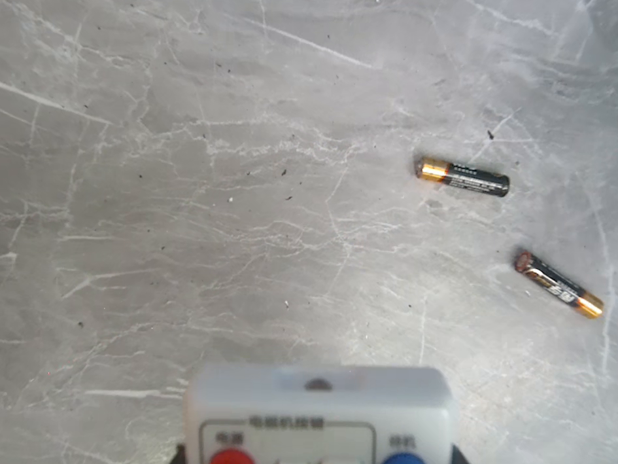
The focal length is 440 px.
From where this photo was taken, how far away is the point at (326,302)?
20.9 centimetres.
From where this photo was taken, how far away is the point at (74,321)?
20.3 centimetres.
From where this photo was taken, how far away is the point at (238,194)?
20.7 centimetres.
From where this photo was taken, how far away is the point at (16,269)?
20.2 centimetres.
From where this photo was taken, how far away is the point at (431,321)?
21.2 centimetres.
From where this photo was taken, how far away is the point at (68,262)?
20.3 centimetres.
